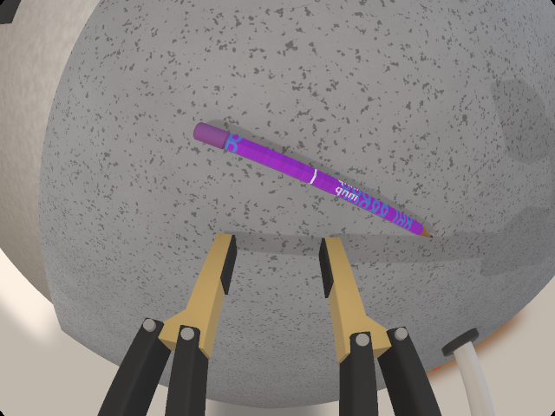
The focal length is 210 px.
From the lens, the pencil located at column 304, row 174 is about 8 centimetres away.
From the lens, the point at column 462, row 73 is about 6 centimetres away.
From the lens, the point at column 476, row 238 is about 11 centimetres away.
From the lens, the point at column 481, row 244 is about 12 centimetres away.
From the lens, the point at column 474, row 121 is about 7 centimetres away.
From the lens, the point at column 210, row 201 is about 10 centimetres away.
